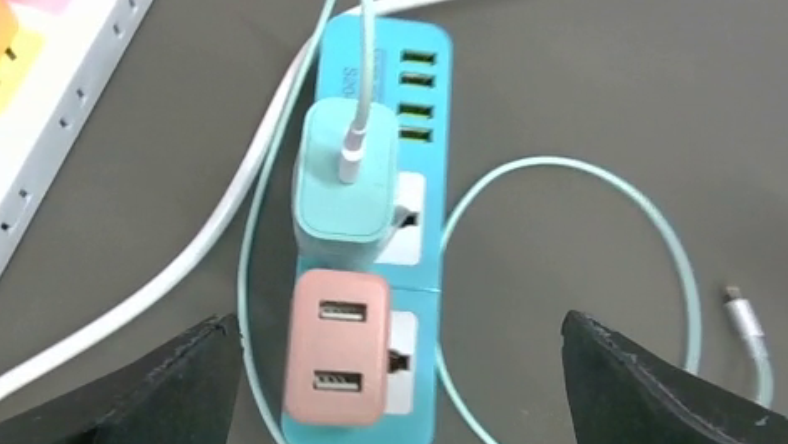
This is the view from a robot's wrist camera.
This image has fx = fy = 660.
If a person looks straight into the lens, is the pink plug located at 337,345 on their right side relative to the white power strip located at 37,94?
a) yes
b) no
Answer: b)
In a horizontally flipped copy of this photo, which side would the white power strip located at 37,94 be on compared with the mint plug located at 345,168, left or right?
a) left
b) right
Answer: b)
